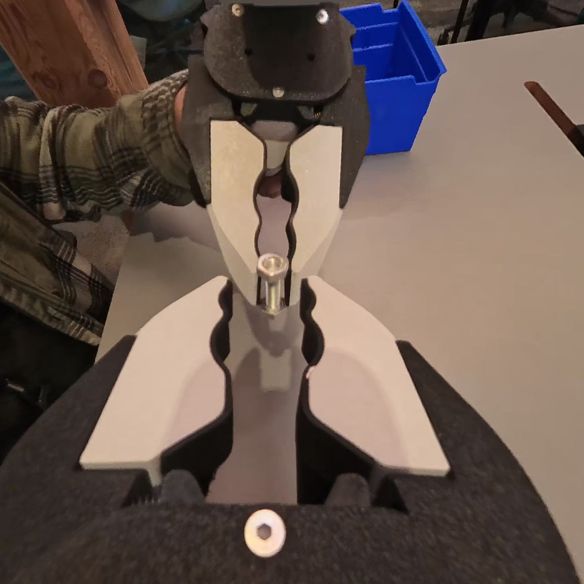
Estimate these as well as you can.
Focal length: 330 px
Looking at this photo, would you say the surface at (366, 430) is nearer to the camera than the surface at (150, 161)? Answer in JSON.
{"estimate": true}
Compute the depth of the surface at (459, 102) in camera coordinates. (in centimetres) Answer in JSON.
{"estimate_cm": 53.2}
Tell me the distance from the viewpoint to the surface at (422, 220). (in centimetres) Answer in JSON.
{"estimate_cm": 40.6}
